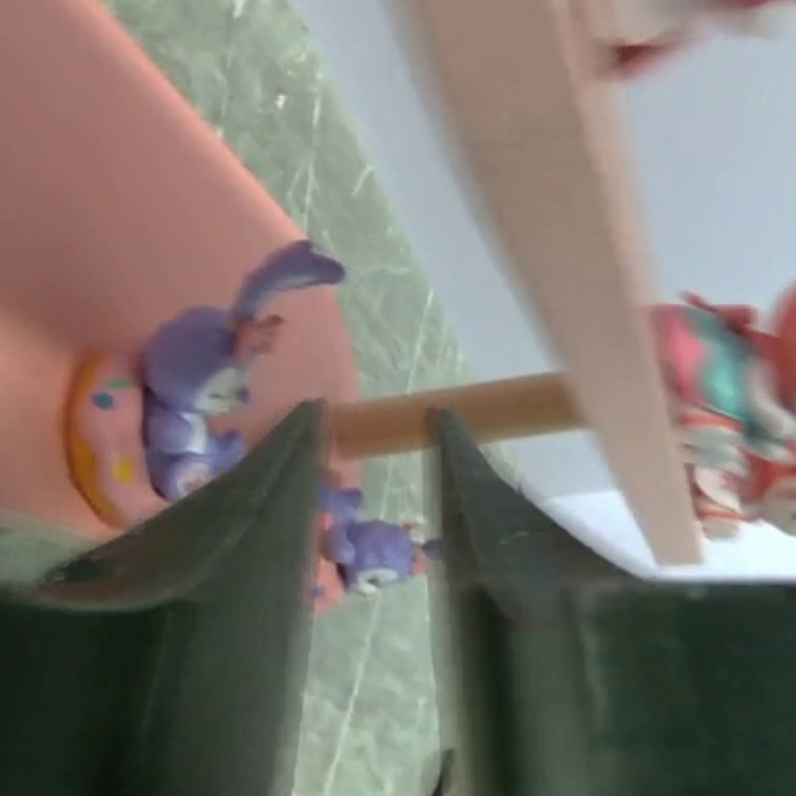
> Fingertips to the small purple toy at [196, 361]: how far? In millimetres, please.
96 mm.
